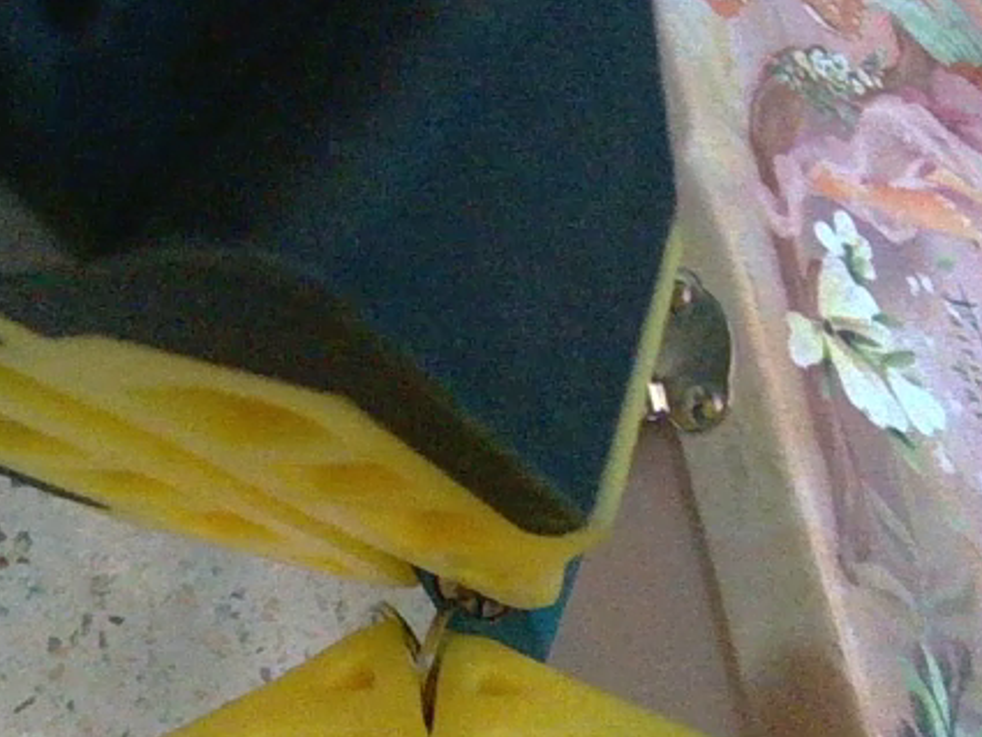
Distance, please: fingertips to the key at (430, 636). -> The gap is 0.007 m.
